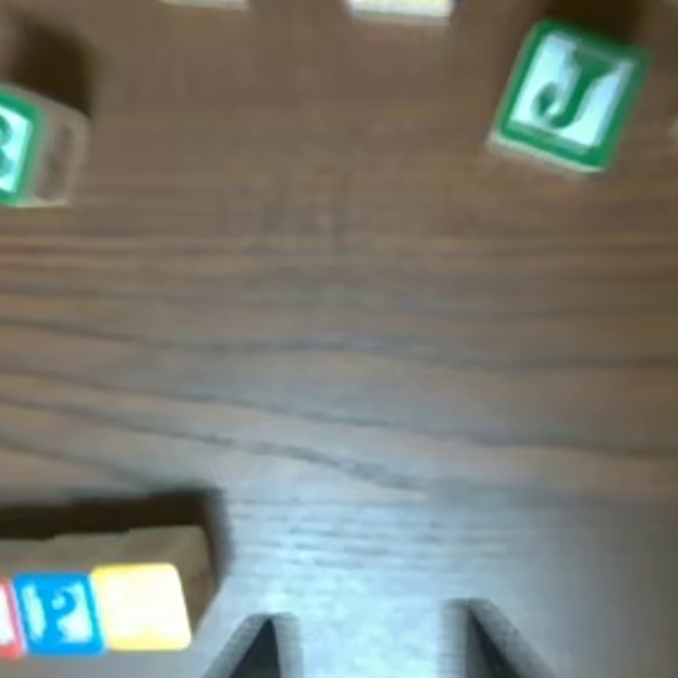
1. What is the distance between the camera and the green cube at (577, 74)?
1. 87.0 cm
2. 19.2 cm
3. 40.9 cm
2. 19.2 cm
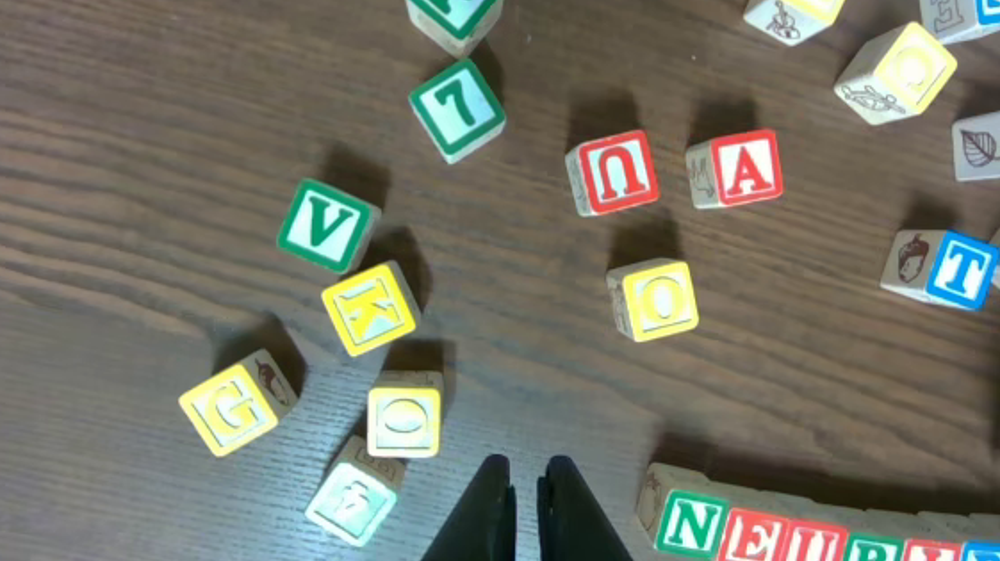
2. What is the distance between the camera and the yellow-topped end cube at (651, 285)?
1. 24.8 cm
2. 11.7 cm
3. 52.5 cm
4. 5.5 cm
1. 24.8 cm
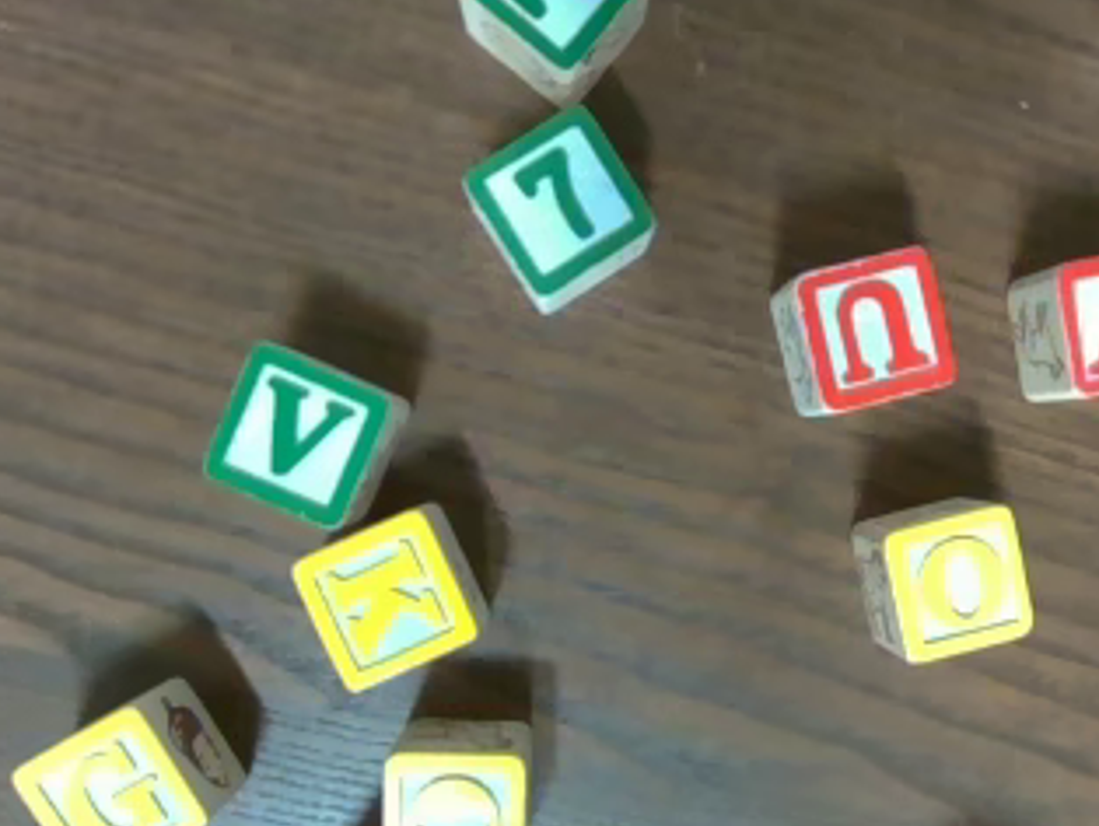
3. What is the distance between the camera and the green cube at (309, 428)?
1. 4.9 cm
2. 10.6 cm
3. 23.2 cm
3. 23.2 cm
